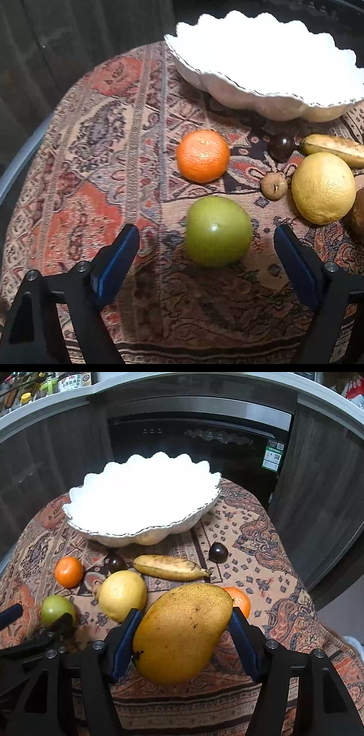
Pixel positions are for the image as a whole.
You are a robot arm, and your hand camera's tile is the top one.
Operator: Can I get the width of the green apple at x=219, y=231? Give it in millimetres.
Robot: 43 millimetres
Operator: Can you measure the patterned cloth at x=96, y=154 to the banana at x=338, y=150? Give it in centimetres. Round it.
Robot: 26 centimetres
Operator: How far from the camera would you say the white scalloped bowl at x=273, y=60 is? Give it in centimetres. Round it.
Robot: 28 centimetres
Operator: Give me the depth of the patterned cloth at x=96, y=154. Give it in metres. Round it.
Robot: 0.20 metres
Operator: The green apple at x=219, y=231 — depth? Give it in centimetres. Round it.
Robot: 11 centimetres
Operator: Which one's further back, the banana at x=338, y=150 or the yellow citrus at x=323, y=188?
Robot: the banana
